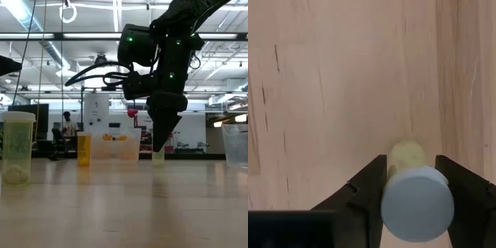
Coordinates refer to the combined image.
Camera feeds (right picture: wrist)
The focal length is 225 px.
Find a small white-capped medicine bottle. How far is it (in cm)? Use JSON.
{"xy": [416, 196], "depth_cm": 7.4}
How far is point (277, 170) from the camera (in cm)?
13.0
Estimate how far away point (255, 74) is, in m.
0.122
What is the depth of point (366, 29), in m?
0.125
